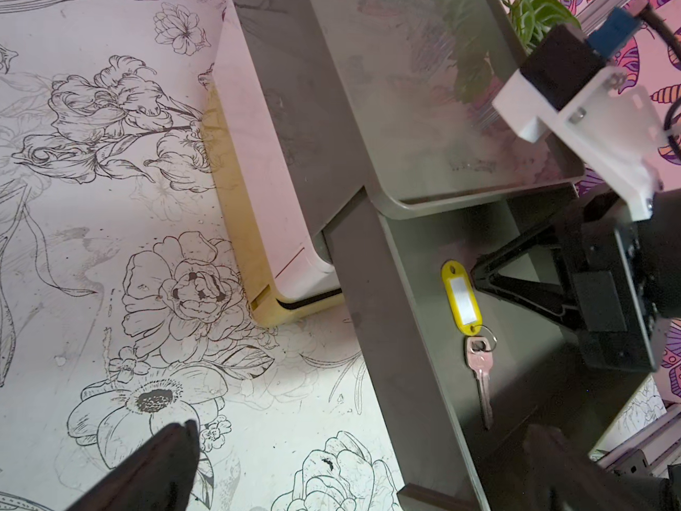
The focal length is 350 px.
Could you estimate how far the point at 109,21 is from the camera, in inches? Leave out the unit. 14.0
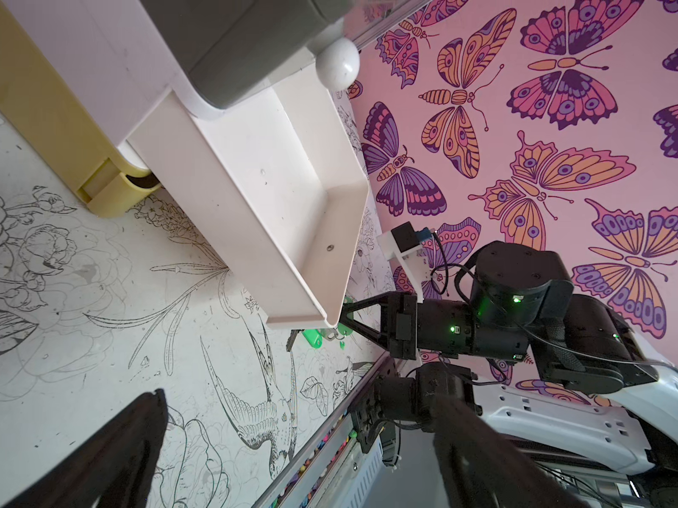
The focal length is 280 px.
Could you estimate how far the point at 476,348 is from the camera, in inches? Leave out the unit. 13.0
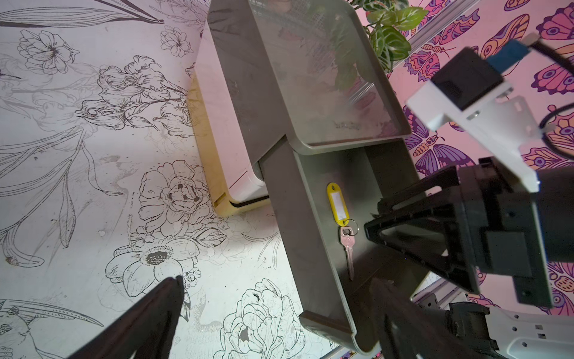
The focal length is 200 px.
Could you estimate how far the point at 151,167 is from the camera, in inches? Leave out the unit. 11.1
